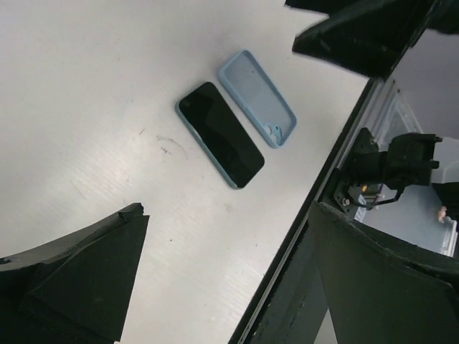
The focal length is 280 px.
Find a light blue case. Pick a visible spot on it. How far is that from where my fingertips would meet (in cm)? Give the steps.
Where the fingertips would meet: at (230, 208), depth ≈ 14.9 cm
Light blue case: at (242, 77), depth ≈ 42.8 cm
Forward = object depth − fingertip depth = 42.8 − 14.9 = 27.9 cm
Right of the fingertips ≈ 1.9 cm
Down from the fingertips ≈ -16.7 cm
Distance = √(forward² + right² + down²) = √(27.9² + 1.9² + (-16.7)²) = 32.6 cm
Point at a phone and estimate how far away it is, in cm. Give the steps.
Position in the image: (204, 111)
Edge pixels: (191, 92), (251, 178)
Size in pixels = √((251 − 191)² + (178 − 92)²) = 105 px
True size ≈ 14.8 cm
Depth = focal length × true size ÷ size in pixels = 280 × 14.8 ÷ 105 = 39.5 cm
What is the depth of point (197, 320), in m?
0.357
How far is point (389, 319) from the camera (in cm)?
7.6
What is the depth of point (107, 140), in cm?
31.8
